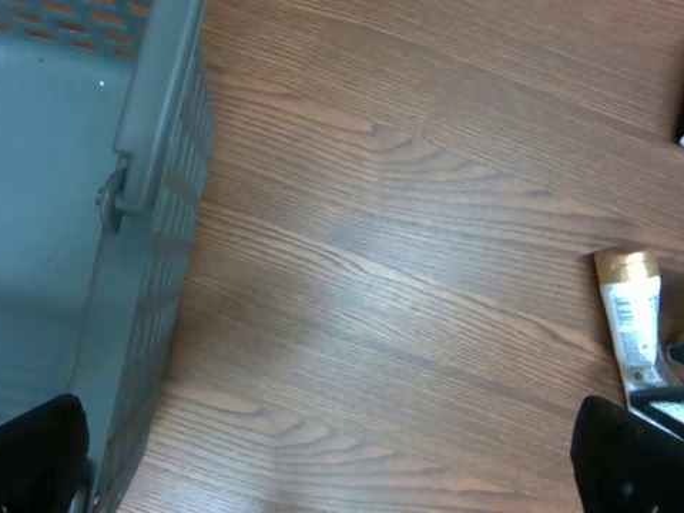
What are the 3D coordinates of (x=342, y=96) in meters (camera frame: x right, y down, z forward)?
(0.000, -0.152, 0.439)

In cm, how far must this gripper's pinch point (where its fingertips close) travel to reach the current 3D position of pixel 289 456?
36.4

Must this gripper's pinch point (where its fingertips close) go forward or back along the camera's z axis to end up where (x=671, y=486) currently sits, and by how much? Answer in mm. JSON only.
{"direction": "back", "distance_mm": 26}

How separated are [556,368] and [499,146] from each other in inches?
8.72

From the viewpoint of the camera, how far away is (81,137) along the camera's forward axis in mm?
397

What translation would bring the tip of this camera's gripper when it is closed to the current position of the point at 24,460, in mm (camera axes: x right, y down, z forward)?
(-48, 0, -21)

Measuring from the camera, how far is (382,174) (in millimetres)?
441

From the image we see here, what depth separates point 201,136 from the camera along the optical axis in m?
0.327

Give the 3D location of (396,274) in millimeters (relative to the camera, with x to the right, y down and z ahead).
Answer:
(51, 17, 439)

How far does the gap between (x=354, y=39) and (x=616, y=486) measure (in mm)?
441

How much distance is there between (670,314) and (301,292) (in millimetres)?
365

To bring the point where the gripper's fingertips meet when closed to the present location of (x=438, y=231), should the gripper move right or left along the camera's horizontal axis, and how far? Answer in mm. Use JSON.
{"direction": "right", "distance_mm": 96}

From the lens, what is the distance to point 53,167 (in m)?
0.394

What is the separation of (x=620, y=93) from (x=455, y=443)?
381mm

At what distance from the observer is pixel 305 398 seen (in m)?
0.426

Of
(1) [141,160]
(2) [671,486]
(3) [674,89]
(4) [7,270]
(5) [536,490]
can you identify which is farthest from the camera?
(3) [674,89]

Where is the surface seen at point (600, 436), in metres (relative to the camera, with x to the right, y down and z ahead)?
(0.047, 0.033, 0.085)

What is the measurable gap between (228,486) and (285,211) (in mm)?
258

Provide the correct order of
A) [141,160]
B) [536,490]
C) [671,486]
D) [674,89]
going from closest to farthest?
[671,486] < [141,160] < [536,490] < [674,89]

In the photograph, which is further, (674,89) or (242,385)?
(674,89)

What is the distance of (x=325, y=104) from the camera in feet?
1.433

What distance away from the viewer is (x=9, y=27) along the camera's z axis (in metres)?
0.367

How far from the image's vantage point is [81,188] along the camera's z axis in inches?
15.58

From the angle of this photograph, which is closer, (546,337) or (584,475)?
(584,475)

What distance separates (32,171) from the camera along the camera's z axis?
1.286ft

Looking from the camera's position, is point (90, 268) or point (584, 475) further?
point (90, 268)

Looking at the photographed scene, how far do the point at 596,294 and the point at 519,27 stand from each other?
0.272 m
